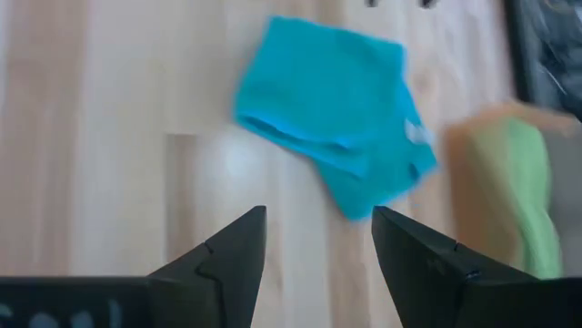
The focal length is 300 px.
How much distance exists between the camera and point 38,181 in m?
0.171

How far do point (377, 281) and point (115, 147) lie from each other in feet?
0.801

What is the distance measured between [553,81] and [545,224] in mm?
2764

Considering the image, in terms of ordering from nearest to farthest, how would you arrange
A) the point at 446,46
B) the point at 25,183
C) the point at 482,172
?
1. the point at 25,183
2. the point at 482,172
3. the point at 446,46

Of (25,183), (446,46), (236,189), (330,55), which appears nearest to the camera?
(25,183)

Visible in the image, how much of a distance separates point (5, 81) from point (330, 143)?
223 millimetres

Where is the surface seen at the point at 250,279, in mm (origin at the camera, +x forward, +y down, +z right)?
(80, 31, -12)

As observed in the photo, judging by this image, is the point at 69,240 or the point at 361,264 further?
the point at 361,264

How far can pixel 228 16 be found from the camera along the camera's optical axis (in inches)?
9.54

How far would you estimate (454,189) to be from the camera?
0.343 meters

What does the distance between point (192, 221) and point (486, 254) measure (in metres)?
0.296

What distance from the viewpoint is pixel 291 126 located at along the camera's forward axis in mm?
243

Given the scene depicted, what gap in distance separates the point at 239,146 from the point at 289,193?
56 millimetres

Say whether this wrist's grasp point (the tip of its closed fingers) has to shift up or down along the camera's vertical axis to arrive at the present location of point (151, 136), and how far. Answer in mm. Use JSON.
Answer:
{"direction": "up", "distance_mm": 39}

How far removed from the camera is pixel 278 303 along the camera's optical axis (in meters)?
0.227

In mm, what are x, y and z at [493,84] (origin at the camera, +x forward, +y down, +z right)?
(417, -116, 286)

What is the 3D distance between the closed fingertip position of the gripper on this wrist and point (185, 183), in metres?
0.132

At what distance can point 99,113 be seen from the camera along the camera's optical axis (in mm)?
190

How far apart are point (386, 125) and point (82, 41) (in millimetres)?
253

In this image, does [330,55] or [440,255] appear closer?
[440,255]

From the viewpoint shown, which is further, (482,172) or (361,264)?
(482,172)

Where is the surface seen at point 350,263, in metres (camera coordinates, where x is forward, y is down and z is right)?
(0.262, 0.088, 0.051)

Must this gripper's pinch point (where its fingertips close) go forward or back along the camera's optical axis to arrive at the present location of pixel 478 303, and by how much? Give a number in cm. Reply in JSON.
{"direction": "back", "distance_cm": 5.6}

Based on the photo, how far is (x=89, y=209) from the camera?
18.1 centimetres

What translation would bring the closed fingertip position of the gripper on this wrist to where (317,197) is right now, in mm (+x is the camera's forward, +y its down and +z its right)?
(147, 9, 11)

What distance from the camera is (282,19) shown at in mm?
258

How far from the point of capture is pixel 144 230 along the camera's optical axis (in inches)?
7.57
